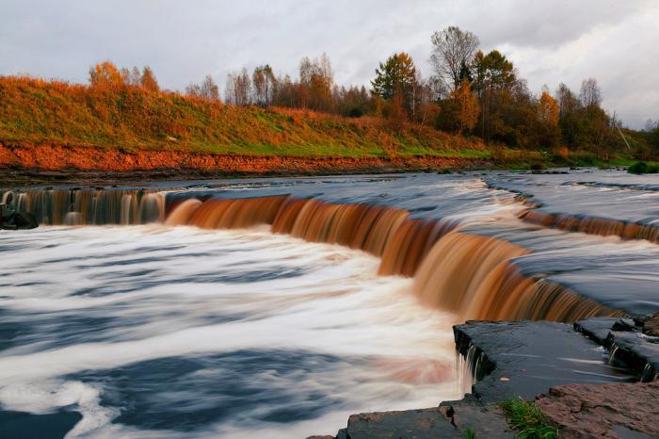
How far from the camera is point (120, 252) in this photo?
11.6m

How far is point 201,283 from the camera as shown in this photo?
27.9 ft

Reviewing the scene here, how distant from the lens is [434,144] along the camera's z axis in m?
45.7

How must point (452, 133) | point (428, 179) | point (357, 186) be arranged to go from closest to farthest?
point (357, 186) < point (428, 179) < point (452, 133)

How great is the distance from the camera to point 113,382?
4465 mm

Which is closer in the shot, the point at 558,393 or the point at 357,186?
the point at 558,393

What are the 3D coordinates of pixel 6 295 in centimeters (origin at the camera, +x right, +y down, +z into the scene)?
(-490, 115, 784)

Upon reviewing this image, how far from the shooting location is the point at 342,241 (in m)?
11.0

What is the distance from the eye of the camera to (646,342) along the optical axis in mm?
2898

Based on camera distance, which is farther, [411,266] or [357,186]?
[357,186]

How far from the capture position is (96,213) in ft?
54.0

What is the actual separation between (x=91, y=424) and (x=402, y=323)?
3429 millimetres

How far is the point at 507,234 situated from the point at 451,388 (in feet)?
12.1

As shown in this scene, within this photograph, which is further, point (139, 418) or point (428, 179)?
point (428, 179)

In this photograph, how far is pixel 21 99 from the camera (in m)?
30.5

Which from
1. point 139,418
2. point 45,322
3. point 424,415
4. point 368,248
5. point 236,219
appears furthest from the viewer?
point 236,219

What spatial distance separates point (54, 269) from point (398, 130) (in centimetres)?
3957

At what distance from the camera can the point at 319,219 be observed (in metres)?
12.0

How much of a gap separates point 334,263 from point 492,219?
2.88m

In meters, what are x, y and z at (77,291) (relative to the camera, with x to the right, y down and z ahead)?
(-3.92, 1.12, 8.05)

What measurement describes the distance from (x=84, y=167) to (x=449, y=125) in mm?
34766

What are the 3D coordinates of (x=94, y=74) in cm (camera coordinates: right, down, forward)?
(-3134, -1928, 6906)

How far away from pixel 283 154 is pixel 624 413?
33.4 meters
